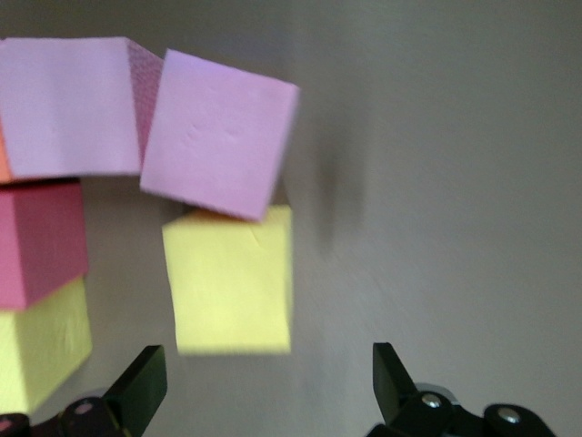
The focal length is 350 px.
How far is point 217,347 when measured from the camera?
0.567ft

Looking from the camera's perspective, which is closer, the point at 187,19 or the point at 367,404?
the point at 187,19

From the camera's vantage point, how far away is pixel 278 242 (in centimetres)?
16.2

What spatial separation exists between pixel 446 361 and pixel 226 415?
162 millimetres

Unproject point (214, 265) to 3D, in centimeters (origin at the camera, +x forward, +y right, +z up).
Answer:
(16.4, -3.7, -2.1)

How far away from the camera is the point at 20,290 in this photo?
0.17 m

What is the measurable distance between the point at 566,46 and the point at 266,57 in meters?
0.17

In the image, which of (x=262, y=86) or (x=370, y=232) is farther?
(x=370, y=232)

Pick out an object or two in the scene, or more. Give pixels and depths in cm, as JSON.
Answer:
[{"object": "red cube", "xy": [39, 241], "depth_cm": 18.7}]

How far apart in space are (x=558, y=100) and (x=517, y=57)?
1.42 inches

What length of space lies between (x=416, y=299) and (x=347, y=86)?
0.475 ft

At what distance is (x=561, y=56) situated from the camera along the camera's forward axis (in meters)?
0.20

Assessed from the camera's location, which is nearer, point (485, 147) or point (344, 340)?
point (485, 147)

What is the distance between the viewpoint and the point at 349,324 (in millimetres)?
240

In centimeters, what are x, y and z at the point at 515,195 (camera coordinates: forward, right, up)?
(21.9, 13.9, 1.5)

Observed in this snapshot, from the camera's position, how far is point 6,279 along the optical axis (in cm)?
17.2

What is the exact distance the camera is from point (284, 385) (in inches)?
9.85

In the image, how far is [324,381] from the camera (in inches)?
9.79
